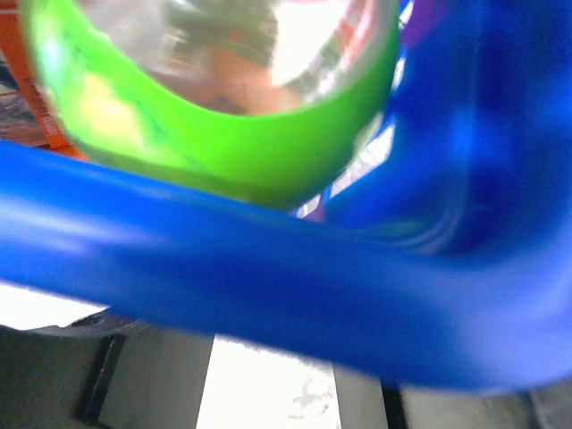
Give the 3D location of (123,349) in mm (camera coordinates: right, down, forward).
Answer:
(-29, 24, 62)

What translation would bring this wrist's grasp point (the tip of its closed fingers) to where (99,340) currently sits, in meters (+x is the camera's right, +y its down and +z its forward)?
(-0.024, 0.002, -0.093)

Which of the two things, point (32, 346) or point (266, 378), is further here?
point (266, 378)

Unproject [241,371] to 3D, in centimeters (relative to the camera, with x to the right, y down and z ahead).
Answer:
(-2.7, 9.6, 21.6)

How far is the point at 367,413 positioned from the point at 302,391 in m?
0.158

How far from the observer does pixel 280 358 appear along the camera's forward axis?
0.221 metres

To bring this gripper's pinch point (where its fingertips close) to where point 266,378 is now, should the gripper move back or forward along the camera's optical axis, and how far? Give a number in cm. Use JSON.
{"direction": "forward", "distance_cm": 6.7}

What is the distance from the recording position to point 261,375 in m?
0.217

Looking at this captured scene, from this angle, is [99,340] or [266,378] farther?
[266,378]

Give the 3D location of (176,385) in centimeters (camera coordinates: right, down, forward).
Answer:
(-2.9, 4.5, 9.2)

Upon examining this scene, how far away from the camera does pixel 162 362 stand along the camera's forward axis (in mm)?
82

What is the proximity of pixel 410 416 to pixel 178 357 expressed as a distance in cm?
6.2

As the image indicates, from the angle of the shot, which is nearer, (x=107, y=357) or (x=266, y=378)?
(x=107, y=357)

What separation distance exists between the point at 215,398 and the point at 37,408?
0.605 feet

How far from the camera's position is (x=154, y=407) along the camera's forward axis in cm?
7.8

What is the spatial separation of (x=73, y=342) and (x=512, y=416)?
53 millimetres

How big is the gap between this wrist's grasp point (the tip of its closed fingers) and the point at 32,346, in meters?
0.109

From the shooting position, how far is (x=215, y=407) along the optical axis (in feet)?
0.683

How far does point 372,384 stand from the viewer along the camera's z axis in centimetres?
6.8

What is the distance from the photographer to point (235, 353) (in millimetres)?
218

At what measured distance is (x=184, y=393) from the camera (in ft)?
0.327

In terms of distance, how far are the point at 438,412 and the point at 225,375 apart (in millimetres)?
190

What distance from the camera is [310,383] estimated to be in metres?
0.219
